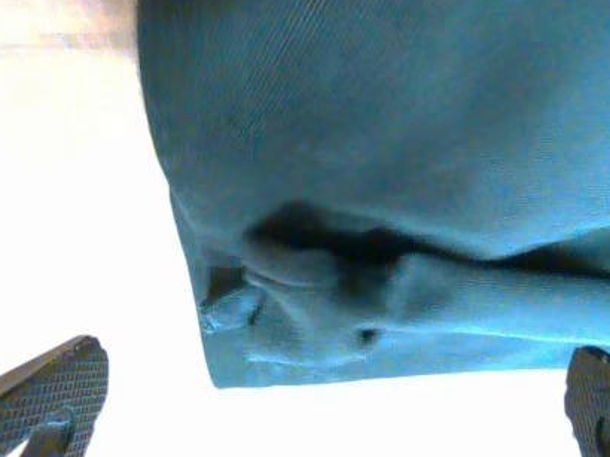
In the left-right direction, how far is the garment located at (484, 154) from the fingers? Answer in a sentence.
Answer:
Seen from the wrist camera, the garment located at (484, 154) is offset from the fingertips by 0.036 metres to the right.
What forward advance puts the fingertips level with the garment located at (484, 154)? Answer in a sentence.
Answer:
The approach-axis offset between the TCP and the garment located at (484, 154) is 0.040 metres.
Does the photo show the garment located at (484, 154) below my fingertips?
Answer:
No.
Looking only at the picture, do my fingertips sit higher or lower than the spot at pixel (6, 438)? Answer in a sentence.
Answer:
In the picture, the fingertips appear higher than the spot at pixel (6, 438).
